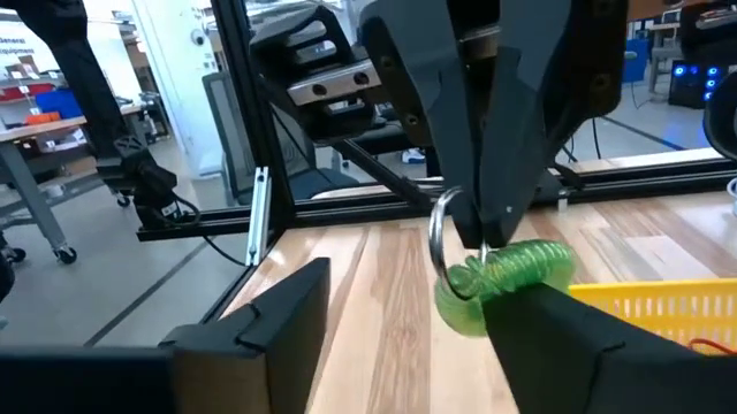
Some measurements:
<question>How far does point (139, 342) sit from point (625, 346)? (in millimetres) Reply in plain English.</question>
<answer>About 2139mm apart.</answer>
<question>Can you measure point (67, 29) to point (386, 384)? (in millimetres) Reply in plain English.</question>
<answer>approx 688mm</answer>
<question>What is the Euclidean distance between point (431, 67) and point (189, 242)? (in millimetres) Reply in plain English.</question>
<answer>~3071mm</answer>
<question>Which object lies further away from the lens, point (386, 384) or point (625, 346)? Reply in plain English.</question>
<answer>Point (386, 384) is the farther one.</answer>
